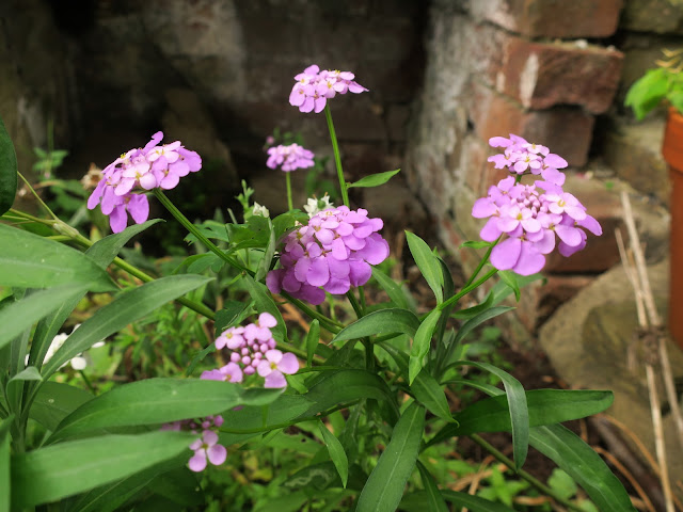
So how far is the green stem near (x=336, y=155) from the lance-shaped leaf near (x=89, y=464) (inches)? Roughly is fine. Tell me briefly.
Straight-line distance, the green stem near (x=336, y=155) to the lance-shaped leaf near (x=89, y=464): 7 inches.
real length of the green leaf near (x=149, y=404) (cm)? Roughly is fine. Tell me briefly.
In real life, the green leaf near (x=149, y=404) is about 8 centimeters long.
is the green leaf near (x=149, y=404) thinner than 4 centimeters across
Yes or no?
Yes.
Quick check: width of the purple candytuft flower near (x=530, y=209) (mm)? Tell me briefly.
The estimated width of the purple candytuft flower near (x=530, y=209) is 53 millimeters.
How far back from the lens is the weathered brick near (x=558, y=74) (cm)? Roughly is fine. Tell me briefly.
The weathered brick near (x=558, y=74) is at a depth of 76 centimeters.
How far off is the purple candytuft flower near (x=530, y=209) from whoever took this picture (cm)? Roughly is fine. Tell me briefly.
In camera coordinates, the purple candytuft flower near (x=530, y=209) has a depth of 34 centimeters.
